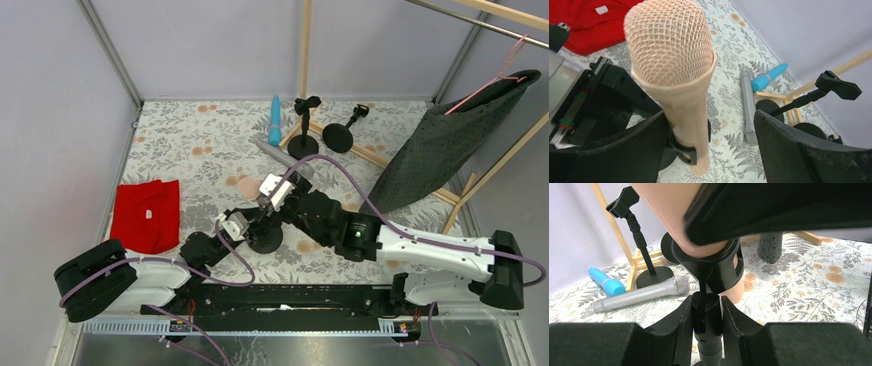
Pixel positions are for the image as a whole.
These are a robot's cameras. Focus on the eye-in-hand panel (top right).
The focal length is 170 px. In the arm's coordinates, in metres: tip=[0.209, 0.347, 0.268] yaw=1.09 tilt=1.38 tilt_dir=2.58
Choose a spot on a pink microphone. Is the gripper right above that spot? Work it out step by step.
Pink microphone: at (670, 65)
Spot straight below the gripper: (668, 153)
Error right in the image ≈ -0.046 m
Error up in the image ≈ -0.007 m (measured in the arm's xy plane; from this camera angle, the point appears above the landing spot)
Image right, in the arm's axes = (cos(yaw), sin(yaw)) = (cos(1.09), sin(1.09)) = (0.462, 0.887)
Image up, in the arm's axes = (-sin(yaw), cos(yaw)) = (-0.887, 0.462)
Move = error right × image right + error up × image up = -0.046 × (0.462, 0.887) + (-0.007) × (-0.887, 0.462) = (-0.015, -0.044) m
Target = tip + move = (0.209, 0.347) + (-0.015, -0.044) = (0.194, 0.303) m
Length of the move = √((-0.015)² + (-0.044)²) = 0.046 m
Lined up (within 0.02 m)? 0.046 ≥ 0.02, so no
